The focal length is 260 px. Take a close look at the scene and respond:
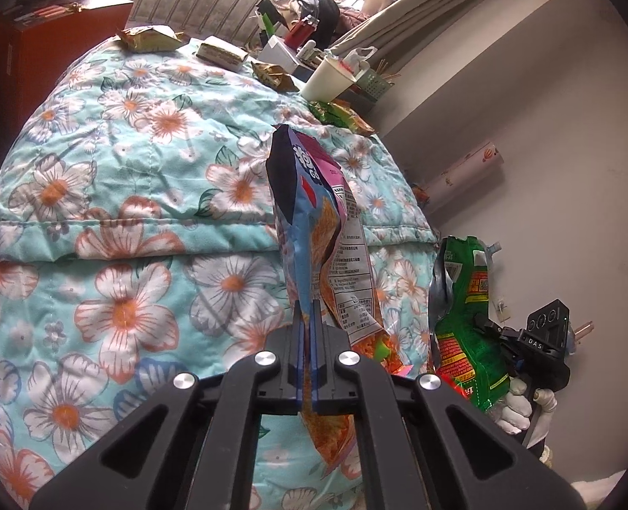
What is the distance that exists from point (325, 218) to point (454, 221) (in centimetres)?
181.0

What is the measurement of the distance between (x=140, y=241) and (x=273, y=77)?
326mm

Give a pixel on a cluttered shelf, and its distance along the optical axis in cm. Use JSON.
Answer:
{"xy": [301, 39], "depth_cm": 88.5}

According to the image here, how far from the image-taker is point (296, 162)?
4.96 inches

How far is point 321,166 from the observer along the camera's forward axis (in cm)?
14.4

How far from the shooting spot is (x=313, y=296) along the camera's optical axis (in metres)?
0.118

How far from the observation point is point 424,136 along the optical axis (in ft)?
4.690

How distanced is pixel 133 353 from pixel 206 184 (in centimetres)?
13.3

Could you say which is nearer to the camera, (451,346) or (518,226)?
(451,346)

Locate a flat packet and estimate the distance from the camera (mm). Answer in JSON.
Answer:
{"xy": [221, 52], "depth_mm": 273}

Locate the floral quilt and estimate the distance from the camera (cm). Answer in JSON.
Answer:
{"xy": [137, 209], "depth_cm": 14.3}

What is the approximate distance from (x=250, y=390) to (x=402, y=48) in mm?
1719

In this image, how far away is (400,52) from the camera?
3.698 ft

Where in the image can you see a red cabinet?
[32,47]

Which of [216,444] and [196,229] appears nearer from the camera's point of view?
[216,444]

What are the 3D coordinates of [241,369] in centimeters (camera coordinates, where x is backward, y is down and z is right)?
(-7.3, 3.6, -2.2)

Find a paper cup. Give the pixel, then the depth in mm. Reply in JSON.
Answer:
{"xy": [328, 79], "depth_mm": 365}

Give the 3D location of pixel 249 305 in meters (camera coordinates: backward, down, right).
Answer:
(-0.176, 0.036, -0.045)

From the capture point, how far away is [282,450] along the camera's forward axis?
133 millimetres

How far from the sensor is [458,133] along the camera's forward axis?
149.0 cm

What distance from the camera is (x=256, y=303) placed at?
181mm

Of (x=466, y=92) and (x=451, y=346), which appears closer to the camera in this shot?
(x=451, y=346)
